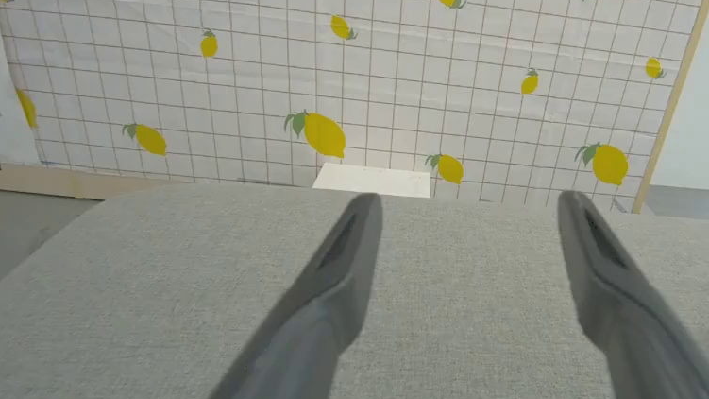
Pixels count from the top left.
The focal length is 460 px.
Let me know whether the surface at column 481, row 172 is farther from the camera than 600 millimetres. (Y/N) Y
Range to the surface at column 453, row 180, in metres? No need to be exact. Approx. 0.97 metres
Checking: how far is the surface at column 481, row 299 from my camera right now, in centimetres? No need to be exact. Approx. 31 centimetres
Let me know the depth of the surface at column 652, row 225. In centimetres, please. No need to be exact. Approx. 40 centimetres
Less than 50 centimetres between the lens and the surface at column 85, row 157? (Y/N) N
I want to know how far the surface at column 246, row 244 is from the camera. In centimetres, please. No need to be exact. Approx. 39 centimetres
